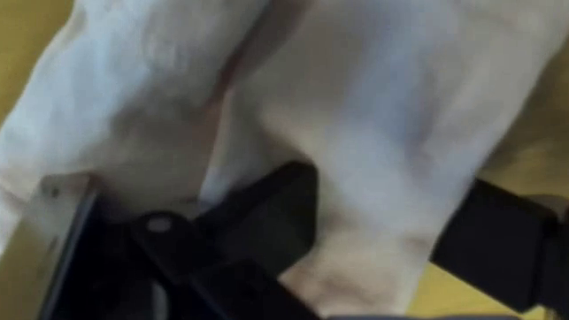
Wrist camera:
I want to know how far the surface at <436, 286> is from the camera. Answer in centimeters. That's 18 centimeters.
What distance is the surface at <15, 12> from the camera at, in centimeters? 13 centimeters from the camera.
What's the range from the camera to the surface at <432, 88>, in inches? The depth is 5 inches.
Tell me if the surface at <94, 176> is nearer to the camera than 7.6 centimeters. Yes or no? no
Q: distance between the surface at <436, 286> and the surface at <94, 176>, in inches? 4 inches or so.
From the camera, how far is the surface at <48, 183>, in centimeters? About 13 centimeters from the camera.
